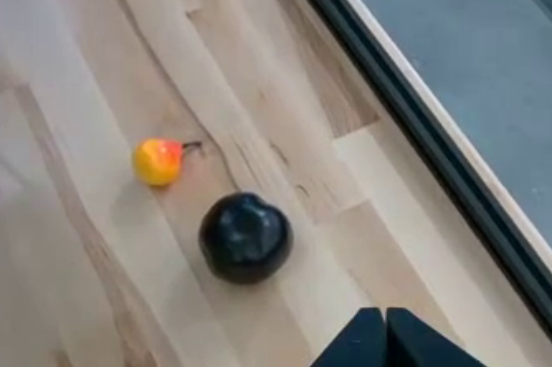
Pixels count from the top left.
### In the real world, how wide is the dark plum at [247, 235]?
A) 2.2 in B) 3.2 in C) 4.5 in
A

